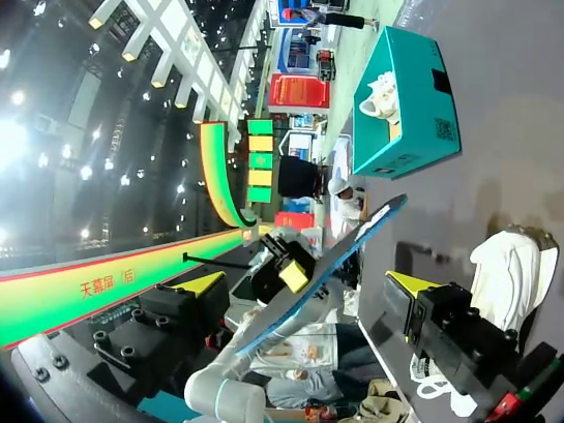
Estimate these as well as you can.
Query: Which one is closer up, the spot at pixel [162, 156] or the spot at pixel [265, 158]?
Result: The spot at pixel [162, 156]
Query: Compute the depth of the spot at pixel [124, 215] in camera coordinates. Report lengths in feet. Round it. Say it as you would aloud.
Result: Sixteen feet
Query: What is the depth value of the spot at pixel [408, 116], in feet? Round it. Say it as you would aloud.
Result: One foot
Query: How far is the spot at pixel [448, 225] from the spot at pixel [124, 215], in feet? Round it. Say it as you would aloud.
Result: Twenty-two feet
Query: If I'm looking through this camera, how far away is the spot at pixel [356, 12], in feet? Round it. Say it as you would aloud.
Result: Ten feet
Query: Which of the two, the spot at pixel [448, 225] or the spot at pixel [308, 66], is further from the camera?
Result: The spot at pixel [308, 66]
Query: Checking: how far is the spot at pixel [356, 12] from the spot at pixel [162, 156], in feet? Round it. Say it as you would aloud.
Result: Twenty-two feet
